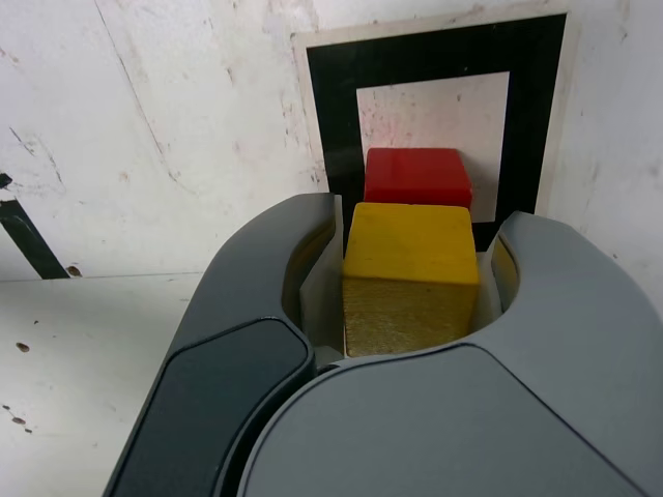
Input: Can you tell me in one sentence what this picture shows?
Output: A grey gripper is around a yellow block, with a red block just beyond it on a scuffed white surface marked with a black square outline.
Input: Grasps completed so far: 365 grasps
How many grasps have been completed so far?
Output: So far, 365 grasps have been completed.
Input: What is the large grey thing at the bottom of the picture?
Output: A robot gripper
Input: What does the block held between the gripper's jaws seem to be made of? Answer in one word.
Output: Wood
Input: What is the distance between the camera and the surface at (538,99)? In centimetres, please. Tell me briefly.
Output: Somewhere near 16.4 cm.
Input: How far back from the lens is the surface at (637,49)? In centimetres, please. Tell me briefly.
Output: About 15.0 cm.
